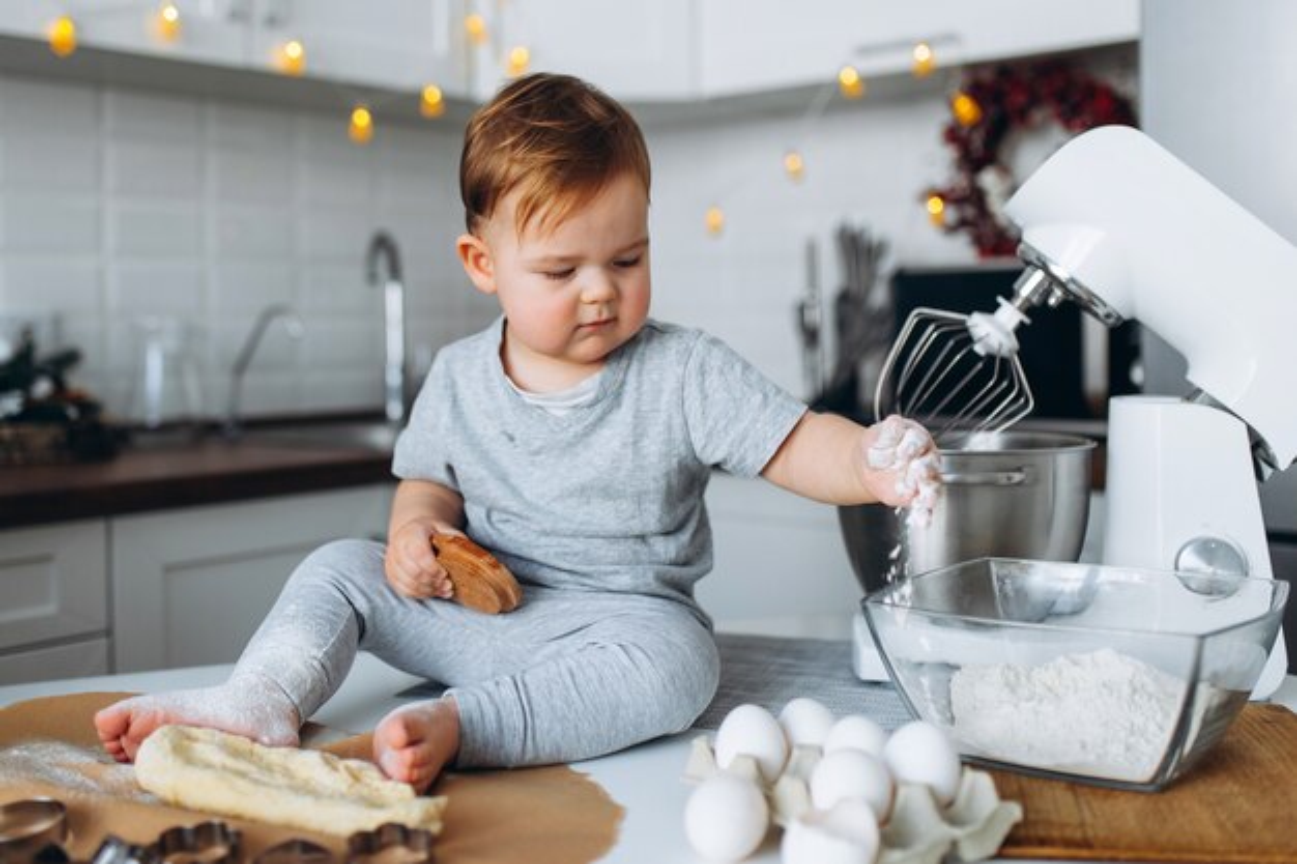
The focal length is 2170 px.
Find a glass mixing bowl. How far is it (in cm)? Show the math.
Pixel: (1078, 661)
Opposite edges: (879, 649), (1260, 670)
Apparent span = sqrt((1260 - 879)^2 + (670 - 649)^2) = 382 px
Real span: about 24.1 cm
Depth = focal length * real span / apparent span = 2170 * 24.1 / 382 = 136.9 cm
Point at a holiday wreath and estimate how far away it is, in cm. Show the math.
Pixel: (995, 125)
Opposite edges: (939, 224), (1074, 67)
Apparent span = sqrt((1074 - 939)^2 + (224 - 67)^2) = 207 px
Real span: about 30.7 cm
Depth = focal length * real span / apparent span = 2170 * 30.7 / 207 = 321.8 cm
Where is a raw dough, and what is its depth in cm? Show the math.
Pixel: (276, 784)
Opposite edges: (135, 759), (438, 813)
Apparent span = sqrt((438 - 135)^2 + (813 - 759)^2) = 308 px
Real span: about 18.6 cm
Depth = focal length * real span / apparent span = 2170 * 18.6 / 308 = 131.0 cm
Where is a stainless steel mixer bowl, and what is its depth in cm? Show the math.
Pixel: (983, 508)
Opposite edges: (848, 554), (1088, 471)
Apparent span = sqrt((1088 - 848)^2 + (554 - 471)^2) = 254 px
Real span: about 19.0 cm
Depth = focal length * real span / apparent span = 2170 * 19.0 / 254 = 162.3 cm
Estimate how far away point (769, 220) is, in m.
3.628
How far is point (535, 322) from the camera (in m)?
1.672
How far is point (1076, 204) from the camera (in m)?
1.635
